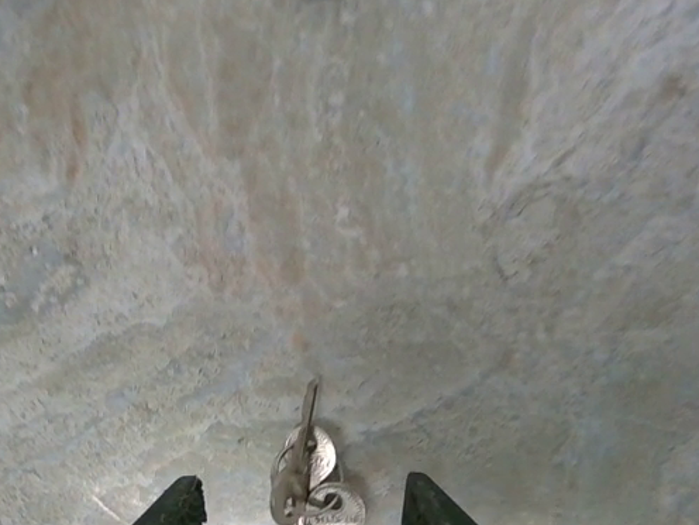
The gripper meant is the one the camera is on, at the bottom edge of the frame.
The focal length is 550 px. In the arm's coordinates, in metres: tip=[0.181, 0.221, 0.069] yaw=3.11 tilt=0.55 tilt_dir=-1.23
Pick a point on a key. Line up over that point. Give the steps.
Key: at (340, 521)
Spot straight below the gripper: (350, 438)
Error right in the picture ≈ -0.002 m
Error up in the picture ≈ -0.023 m
Picture right, in the arm's axes = (cos(yaw), sin(yaw)) = (cos(3.11), sin(3.11)) = (-1.000, 0.032)
Picture up, in the arm's axes = (-sin(yaw), cos(yaw)) = (-0.032, -1.000)
Move = error right * picture right + error up * picture up = -0.002 * (-1.000, 0.032) + (-0.023) * (-0.032, -1.000) = (0.003, 0.023) m
New position = tip + move = (0.181, 0.221) + (0.003, 0.023) = (0.184, 0.244) m
Length of the move = sqrt(0.003^2 + 0.023^2) = 0.023 m
Already lined up (within 0.02 m)? 0.023 >= 0.02, so no
